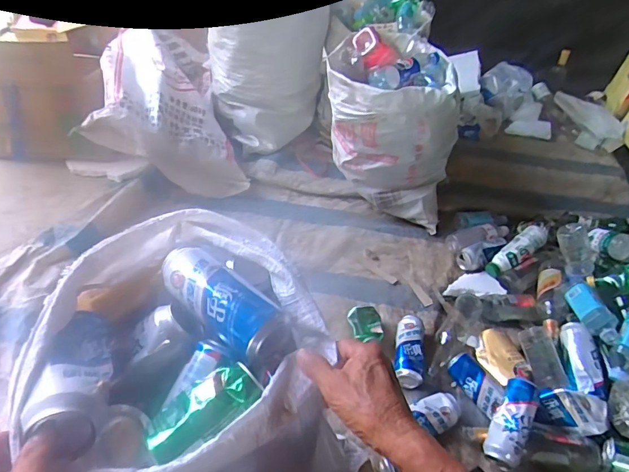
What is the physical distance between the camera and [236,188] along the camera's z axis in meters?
1.419

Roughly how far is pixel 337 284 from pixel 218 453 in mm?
824

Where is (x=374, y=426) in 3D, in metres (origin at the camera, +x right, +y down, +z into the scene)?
(0.051, 0.160, 0.369)

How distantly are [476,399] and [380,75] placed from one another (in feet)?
2.715

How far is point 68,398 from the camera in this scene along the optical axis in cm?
37.4

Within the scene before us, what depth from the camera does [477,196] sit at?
1521 millimetres

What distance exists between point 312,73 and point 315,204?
0.463m

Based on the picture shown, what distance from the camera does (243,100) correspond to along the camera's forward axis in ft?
4.922

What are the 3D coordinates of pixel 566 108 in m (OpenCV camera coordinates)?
(1.138, -0.572, 1.959)

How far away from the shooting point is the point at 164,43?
1588 mm

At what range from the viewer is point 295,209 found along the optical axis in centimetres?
145.7

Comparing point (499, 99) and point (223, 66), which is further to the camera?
point (499, 99)

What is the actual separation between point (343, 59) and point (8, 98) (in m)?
1.055

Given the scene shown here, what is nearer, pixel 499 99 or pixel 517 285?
pixel 517 285

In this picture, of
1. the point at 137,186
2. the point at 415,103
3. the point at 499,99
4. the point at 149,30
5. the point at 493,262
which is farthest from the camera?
the point at 499,99

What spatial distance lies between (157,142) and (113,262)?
857mm

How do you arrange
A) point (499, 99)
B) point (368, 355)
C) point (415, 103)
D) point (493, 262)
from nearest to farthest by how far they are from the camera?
point (368, 355), point (415, 103), point (493, 262), point (499, 99)

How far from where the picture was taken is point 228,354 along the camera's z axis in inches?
18.41

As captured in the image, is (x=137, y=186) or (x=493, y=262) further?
(x=137, y=186)

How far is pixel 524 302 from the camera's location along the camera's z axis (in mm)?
1155

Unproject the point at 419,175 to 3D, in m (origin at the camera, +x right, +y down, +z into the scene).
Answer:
(0.319, -0.184, 1.329)

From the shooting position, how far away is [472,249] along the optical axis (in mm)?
1272

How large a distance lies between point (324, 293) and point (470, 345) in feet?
1.268
